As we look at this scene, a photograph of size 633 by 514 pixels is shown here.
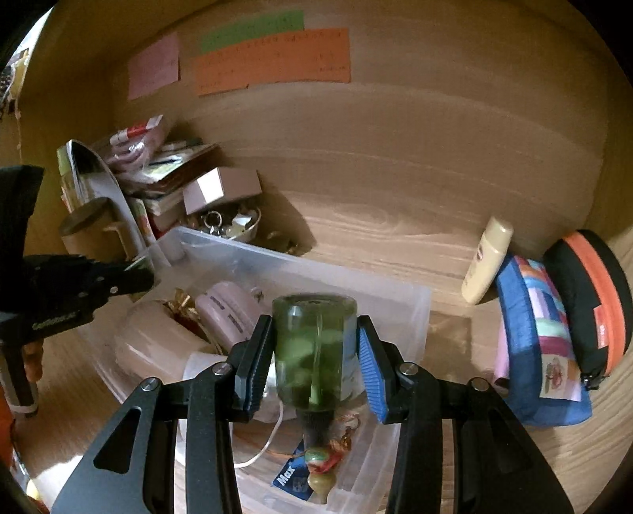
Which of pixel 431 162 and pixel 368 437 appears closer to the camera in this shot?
pixel 368 437

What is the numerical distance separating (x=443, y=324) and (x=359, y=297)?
113 mm

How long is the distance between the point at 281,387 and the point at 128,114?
497 millimetres

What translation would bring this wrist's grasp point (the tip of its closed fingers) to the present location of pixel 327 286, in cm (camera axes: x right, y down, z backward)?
(1.0, -1.8, -6.1)

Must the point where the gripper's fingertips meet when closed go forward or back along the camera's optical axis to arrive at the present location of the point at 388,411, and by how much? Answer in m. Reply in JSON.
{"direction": "back", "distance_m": 0.068}

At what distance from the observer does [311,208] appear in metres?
0.29

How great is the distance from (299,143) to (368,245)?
147mm

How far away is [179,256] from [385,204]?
240 millimetres

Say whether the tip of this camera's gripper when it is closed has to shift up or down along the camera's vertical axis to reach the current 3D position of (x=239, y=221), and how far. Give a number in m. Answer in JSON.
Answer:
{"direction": "up", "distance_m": 0.084}

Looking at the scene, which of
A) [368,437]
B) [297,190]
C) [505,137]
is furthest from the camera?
[297,190]

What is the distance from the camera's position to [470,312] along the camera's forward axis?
0.752ft

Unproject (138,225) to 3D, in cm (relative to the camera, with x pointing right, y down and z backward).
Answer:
(-22.5, -4.8, -25.4)

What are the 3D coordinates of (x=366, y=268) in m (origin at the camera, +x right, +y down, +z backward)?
(0.068, 0.007, -0.304)

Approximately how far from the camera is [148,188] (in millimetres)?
230

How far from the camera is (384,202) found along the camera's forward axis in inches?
10.14

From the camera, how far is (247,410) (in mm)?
63

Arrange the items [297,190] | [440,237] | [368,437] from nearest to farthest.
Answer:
1. [368,437]
2. [440,237]
3. [297,190]

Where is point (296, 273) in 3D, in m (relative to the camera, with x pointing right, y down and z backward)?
(-0.013, 0.009, -0.194)

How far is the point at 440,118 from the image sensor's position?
0.18 metres

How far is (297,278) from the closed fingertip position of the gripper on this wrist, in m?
0.07

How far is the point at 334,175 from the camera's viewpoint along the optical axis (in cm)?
26.0

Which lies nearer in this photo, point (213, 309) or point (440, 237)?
point (213, 309)

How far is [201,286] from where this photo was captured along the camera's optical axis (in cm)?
26.9

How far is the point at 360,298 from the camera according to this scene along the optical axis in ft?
0.60

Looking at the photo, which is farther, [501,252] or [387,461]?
[501,252]

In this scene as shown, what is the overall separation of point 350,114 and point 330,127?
0.087ft

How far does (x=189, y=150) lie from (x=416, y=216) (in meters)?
0.28
